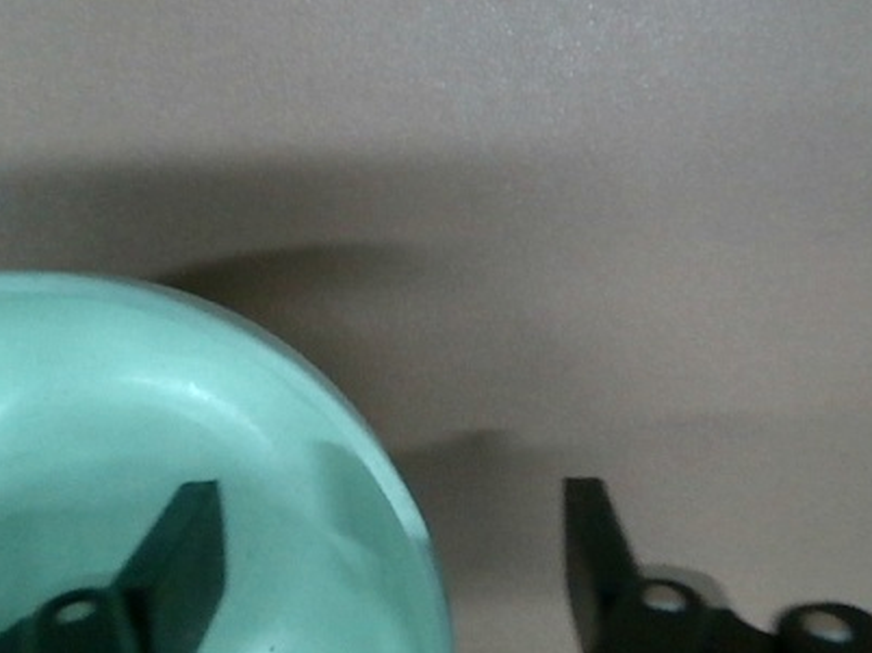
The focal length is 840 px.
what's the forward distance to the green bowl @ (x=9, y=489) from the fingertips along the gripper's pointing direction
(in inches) 0.2 inches
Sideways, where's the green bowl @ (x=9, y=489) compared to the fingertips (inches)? left 3.1 inches
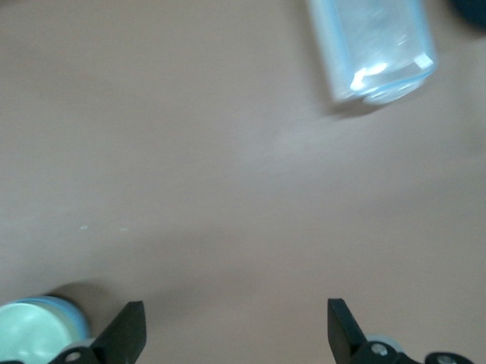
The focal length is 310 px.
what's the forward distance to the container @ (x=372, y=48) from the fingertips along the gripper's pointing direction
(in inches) 11.9 inches
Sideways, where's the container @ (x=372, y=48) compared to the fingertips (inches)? right 7.0 inches
